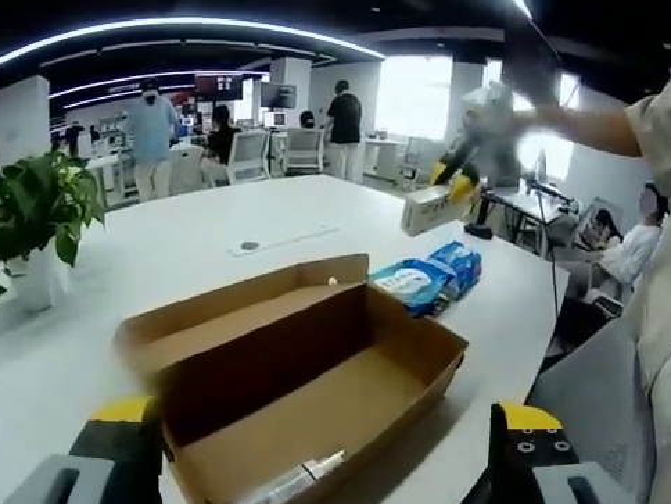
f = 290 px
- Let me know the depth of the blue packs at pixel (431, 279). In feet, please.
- 1.6 ft
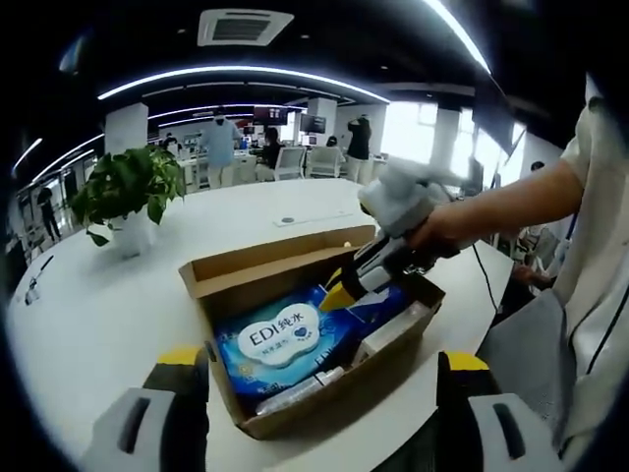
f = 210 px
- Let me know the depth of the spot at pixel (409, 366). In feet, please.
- 0.8 ft
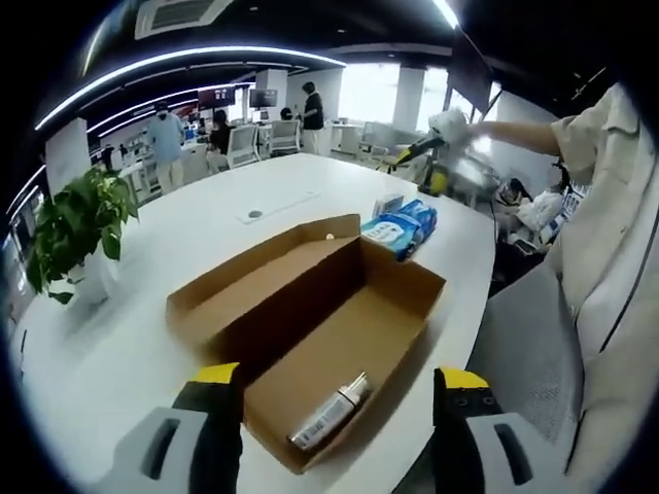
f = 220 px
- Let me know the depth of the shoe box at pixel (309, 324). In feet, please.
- 1.0 ft
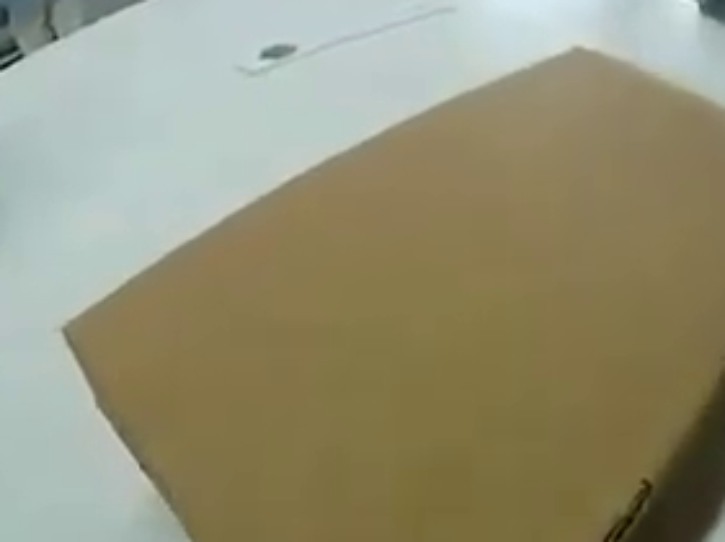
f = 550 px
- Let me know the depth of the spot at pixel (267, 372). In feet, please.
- 0.4 ft
